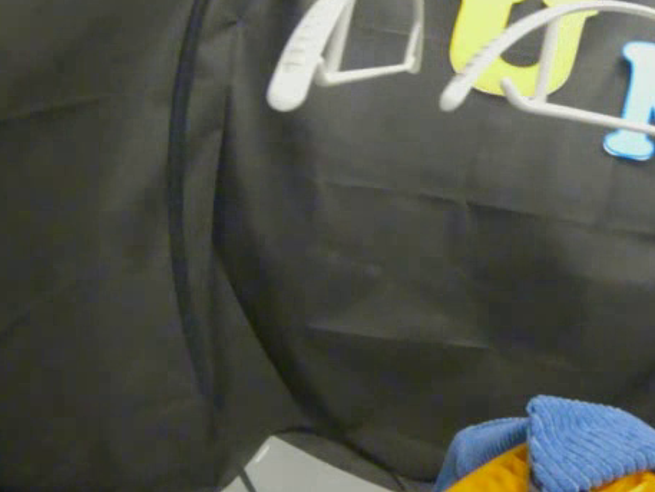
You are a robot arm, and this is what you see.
**please estimate depth for the spot at pixel (x=466, y=296)
Give it in centimetres. Just the number.**
106.5

**please estimate depth for the spot at pixel (x=320, y=277)
Give it in centimetres. Just the number.**
118.1

**please estimate depth for the spot at pixel (x=621, y=270)
Give it in centimetres. Just the number.**
92.2

**please estimate depth for the spot at pixel (x=245, y=409)
Give it in centimetres. Just the number.**
133.0

**please estimate depth for the spot at pixel (x=516, y=322)
Give it in centimetres. Just the number.**
105.2

**please estimate depth for the spot at pixel (x=360, y=247)
Give it in centimetres. Just the number.**
111.1

